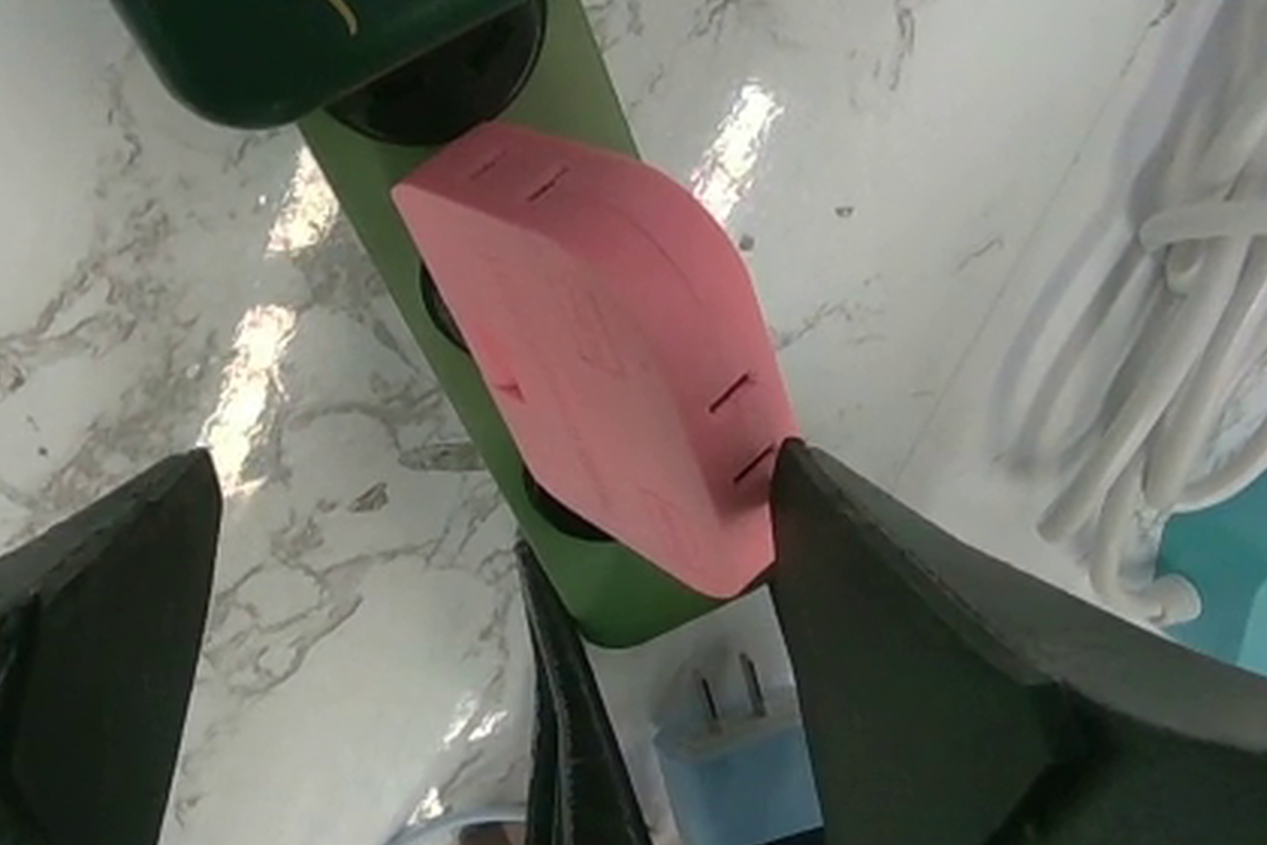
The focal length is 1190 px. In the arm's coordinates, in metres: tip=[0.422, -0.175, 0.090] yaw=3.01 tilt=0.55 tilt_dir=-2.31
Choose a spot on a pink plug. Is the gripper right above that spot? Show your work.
Pink plug: pixel (589, 342)
Spot straight below the gripper: (353, 265)
Gap right in the image ≈ 0.015 m
Gap up in the image ≈ 0.014 m (as if seen from straight overhead; perspective puts the point's pixel below the landing spot)
Image right, in the arm's axes = (cos(yaw), sin(yaw)) = (cos(3.01), sin(3.01)) = (-0.991, 0.131)
Image up, in the arm's axes = (-sin(yaw), cos(yaw)) = (-0.131, -0.991)
Move = gap right × image right + gap up × image up = 0.015 × (-0.991, 0.131) + 0.014 × (-0.131, -0.991) = (-0.017, -0.012) m
Goal = tip + move = (0.422, -0.175) + (-0.017, -0.012) = (0.405, -0.187) m
Length of the move = √((-0.017)² + (-0.012)²) = 0.021 m
Lined up (within 0.02 m)? 0.021 ≥ 0.02, so no
